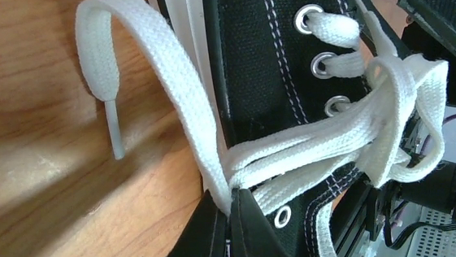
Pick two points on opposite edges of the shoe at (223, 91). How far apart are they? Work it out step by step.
Physical size ≈ 11.2 cm
Edges: (93, 91), (445, 91)
Size in the image = 445 − 93 = 352 px
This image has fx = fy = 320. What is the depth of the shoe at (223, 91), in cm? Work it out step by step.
Depth = focal length × physical size / size in the image = 320 × 11.2 / 352 = 10.2 cm
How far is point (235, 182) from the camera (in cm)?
9.2
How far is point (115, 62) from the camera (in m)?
0.090
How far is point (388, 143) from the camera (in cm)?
9.6
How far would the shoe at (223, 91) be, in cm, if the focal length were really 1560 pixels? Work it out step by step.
Depth = focal length × physical size / size in the image = 1560 × 11.2 / 352 = 49.6 cm
